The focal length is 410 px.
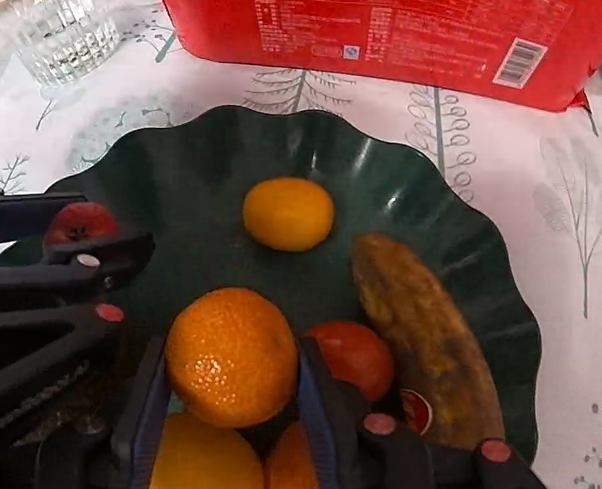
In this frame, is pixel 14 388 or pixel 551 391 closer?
pixel 14 388

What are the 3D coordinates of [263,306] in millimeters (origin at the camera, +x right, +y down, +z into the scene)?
(-10, 18, 112)

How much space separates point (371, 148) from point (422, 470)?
14.1 cm

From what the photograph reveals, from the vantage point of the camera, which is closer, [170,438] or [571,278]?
[170,438]

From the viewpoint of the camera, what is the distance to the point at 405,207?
17.3cm

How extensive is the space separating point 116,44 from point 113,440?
0.279 metres

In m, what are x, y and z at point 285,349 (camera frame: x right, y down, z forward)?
(-0.004, 0.029, 0.109)

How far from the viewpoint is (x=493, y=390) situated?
11.9 cm

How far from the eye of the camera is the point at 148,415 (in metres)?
0.081

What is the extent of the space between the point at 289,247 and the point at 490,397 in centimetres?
9.6

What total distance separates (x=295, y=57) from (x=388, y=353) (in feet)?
0.573

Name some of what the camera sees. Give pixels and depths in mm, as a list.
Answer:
- browned banana (421, 335): 130 mm
- mandarin (230, 358): 100 mm

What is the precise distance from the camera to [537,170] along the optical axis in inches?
8.12

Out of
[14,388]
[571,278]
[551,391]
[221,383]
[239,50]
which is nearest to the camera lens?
[14,388]

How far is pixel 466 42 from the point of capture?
18.7cm

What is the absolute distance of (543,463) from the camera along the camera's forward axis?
0.142 meters

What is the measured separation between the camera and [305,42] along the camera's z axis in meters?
0.207

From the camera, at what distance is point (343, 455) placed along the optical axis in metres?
0.073
